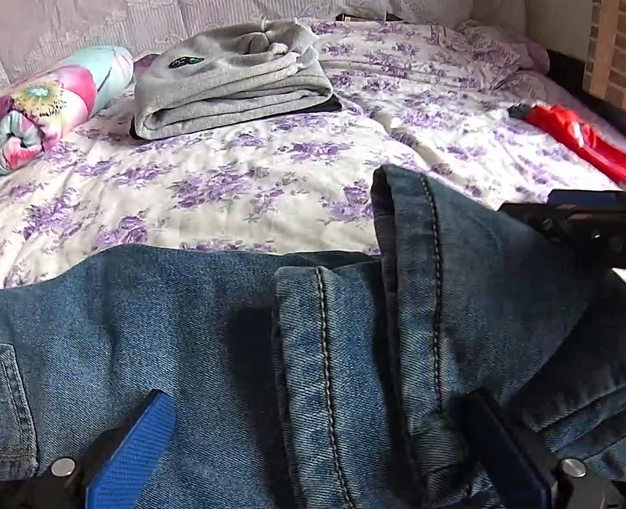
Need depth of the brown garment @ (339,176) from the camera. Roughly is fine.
I don't see the brown garment anywhere in the frame.
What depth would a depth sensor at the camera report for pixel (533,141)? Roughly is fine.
Roughly 39 centimeters from the viewpoint.
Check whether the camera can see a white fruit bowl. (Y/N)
N
